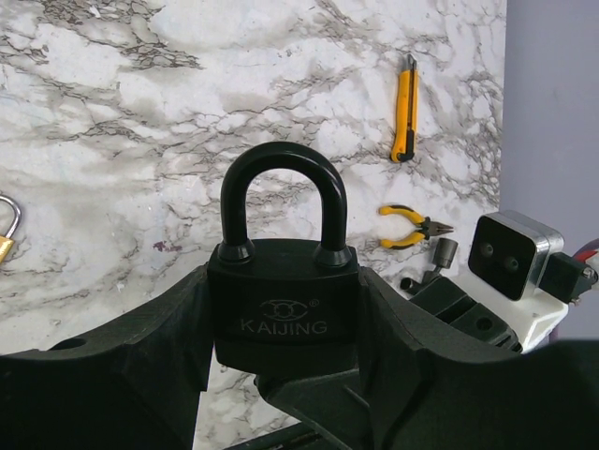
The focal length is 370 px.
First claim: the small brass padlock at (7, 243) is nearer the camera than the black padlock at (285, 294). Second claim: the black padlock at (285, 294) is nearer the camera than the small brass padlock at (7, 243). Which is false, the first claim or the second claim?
The first claim.
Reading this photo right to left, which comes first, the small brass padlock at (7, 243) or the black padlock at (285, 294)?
The black padlock.
